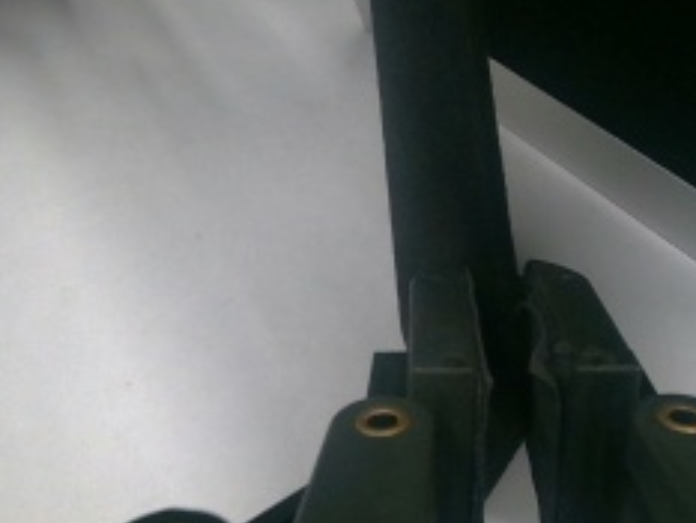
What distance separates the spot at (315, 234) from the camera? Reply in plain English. 173 mm.
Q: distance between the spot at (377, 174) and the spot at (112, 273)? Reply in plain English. ~73 mm
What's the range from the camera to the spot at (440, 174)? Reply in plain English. About 92 mm from the camera.
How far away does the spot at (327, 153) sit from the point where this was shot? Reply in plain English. Estimated at 190 mm.
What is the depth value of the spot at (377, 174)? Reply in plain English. It's roughly 183 mm from the lens.
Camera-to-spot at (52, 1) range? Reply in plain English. It's about 248 mm away.
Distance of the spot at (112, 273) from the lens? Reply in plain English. Somewhere near 174 mm.
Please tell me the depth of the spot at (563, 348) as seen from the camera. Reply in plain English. Close to 74 mm.
